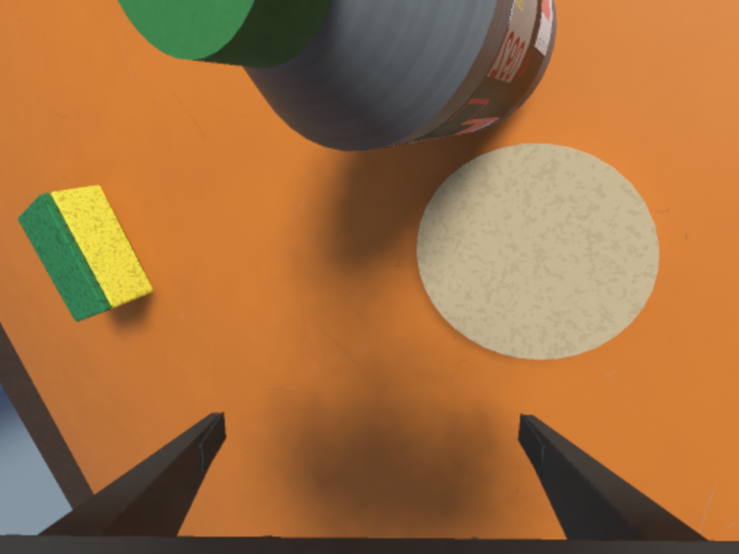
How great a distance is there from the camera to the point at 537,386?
0.573 feet

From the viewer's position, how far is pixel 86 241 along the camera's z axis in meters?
0.273

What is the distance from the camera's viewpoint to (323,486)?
0.944ft

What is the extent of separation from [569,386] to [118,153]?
0.307 metres

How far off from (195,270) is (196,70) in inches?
5.00

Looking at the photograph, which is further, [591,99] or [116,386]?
[116,386]

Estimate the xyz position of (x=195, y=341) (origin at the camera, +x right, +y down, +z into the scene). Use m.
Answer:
(-0.137, 0.051, 0.303)

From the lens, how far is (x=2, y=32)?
0.925 feet

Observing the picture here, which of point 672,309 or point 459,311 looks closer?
point 672,309

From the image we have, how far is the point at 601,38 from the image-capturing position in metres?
0.122

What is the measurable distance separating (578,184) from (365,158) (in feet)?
0.290

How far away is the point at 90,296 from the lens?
27.5 centimetres

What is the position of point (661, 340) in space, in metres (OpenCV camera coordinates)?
(0.109, 0.024, 0.144)

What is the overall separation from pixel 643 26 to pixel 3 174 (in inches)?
19.41

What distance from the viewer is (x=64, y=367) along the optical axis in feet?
1.538

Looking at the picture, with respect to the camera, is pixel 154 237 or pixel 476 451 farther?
pixel 154 237

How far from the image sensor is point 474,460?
0.683 feet
